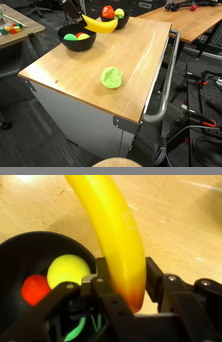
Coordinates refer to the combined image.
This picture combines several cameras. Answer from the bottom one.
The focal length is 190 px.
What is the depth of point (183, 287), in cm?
12.1
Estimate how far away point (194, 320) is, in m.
0.086
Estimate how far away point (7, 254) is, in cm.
25.1
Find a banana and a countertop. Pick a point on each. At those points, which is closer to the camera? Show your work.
Banana: pixel (117, 231), depth ≈ 14.5 cm
Countertop: pixel (185, 236), depth ≈ 28.4 cm
Depths: 14.5 < 28.4
Closer to the camera: banana
